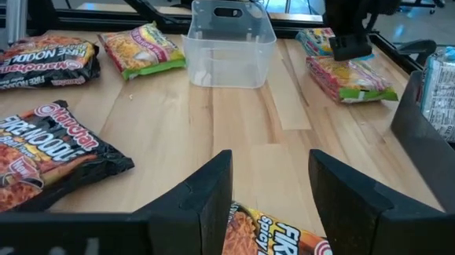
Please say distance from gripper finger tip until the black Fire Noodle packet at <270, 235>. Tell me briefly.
Measured from the fingertips, the black Fire Noodle packet at <270, 235> is 116 mm away.

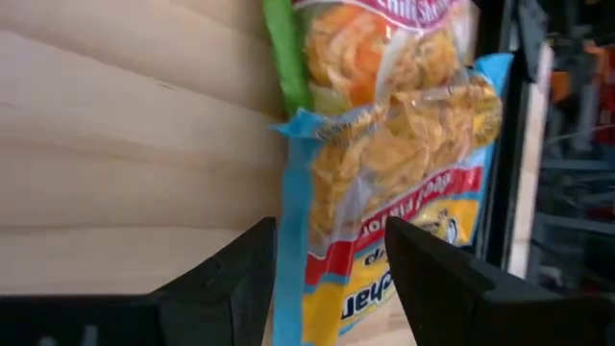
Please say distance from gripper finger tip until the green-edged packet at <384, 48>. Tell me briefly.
Measured from the fingertips, the green-edged packet at <384, 48> is 84 mm away.

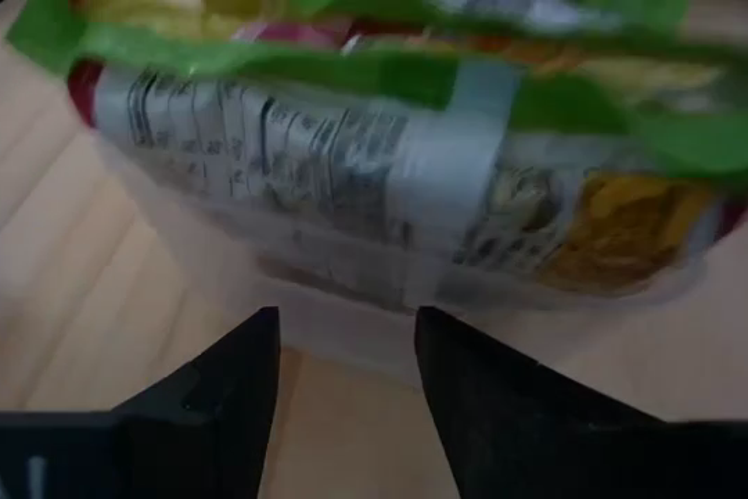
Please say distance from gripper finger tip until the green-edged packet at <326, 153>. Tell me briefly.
Measured from the fingertips, the green-edged packet at <326, 153> is 52 mm away.

